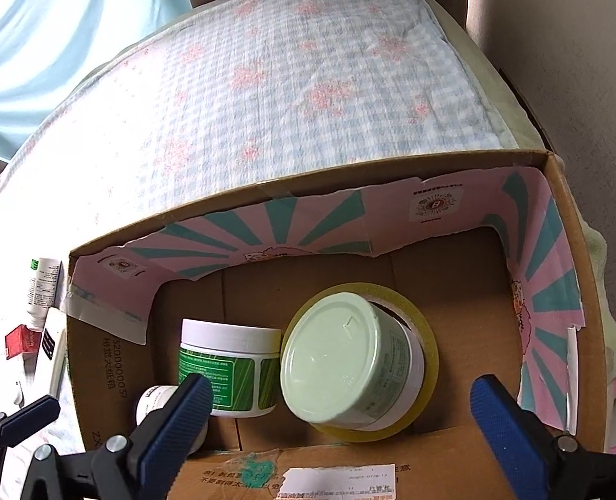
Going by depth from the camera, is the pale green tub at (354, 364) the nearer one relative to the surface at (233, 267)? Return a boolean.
true
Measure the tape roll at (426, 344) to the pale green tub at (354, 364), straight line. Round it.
5 cm or so.
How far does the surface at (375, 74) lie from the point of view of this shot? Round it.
The surface at (375, 74) sits about 27 cm away.
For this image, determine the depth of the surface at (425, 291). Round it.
Close to 20 cm.
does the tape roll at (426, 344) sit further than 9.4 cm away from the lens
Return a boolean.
true
